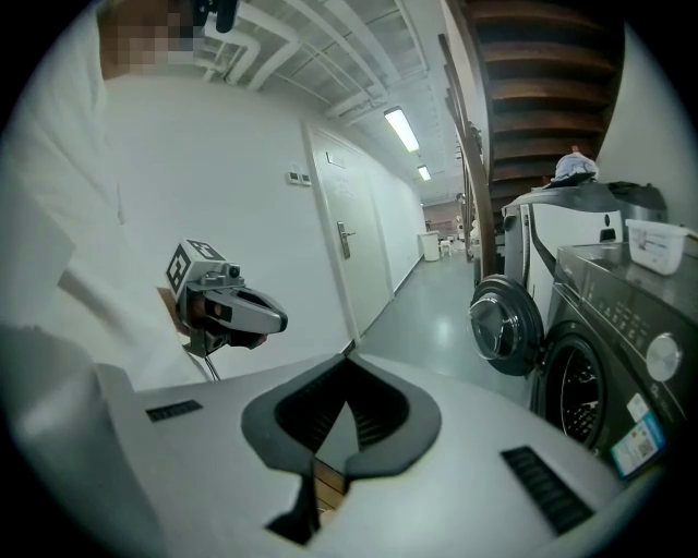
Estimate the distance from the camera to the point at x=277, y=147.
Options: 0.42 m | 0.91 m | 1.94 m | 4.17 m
0.91 m
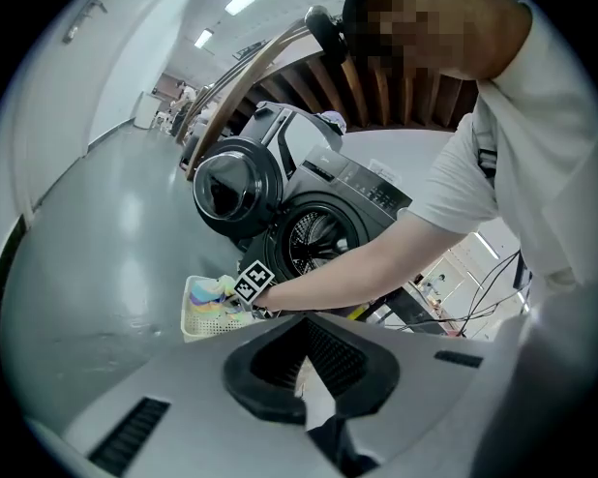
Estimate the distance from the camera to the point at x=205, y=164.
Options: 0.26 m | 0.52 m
0.52 m
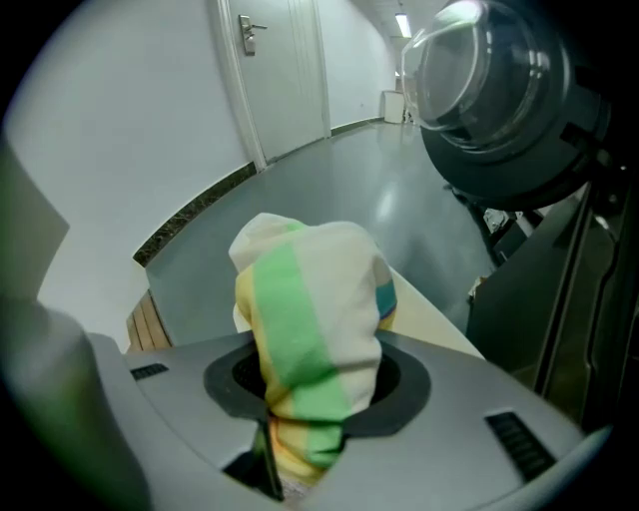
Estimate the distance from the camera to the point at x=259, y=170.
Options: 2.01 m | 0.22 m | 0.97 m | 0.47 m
0.97 m
